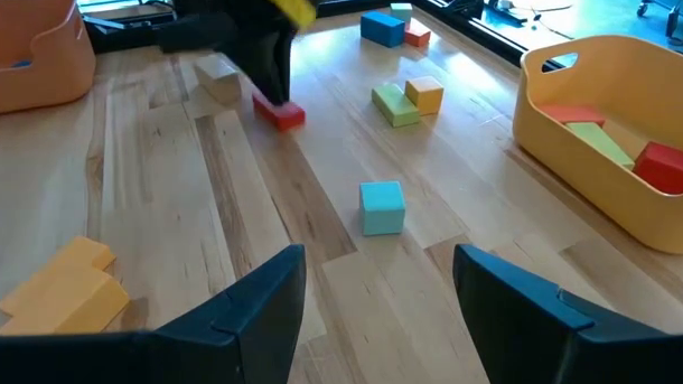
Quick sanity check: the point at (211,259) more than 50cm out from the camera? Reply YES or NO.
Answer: NO.
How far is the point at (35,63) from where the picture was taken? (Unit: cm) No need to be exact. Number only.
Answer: 37
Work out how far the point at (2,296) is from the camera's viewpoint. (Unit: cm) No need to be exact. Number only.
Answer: 24
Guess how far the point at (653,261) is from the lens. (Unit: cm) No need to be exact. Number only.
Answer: 26
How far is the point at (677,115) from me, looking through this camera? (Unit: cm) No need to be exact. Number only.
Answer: 32
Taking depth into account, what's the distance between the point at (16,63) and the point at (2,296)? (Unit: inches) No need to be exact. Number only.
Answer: 14
